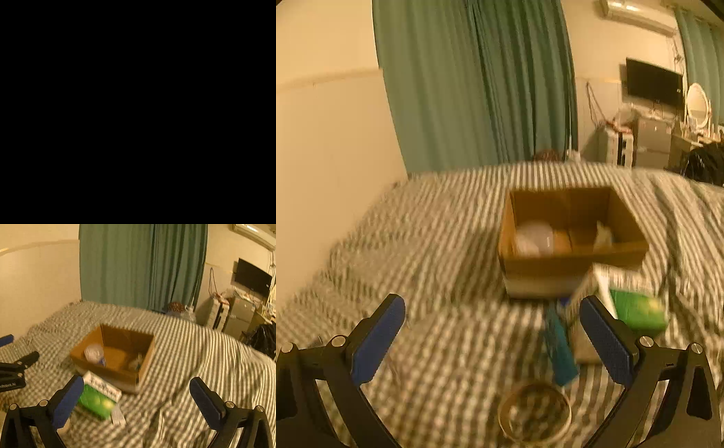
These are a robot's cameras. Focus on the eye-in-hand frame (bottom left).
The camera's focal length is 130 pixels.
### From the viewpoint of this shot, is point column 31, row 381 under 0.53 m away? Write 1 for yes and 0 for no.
1

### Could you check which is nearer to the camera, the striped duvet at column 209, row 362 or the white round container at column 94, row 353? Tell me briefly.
The white round container, by the look of it.

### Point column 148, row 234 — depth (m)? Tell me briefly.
I'd estimate 1.62 m.

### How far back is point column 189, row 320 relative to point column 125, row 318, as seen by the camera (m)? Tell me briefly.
Around 0.90 m deeper.

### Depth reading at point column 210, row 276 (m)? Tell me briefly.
1.71 m or so.

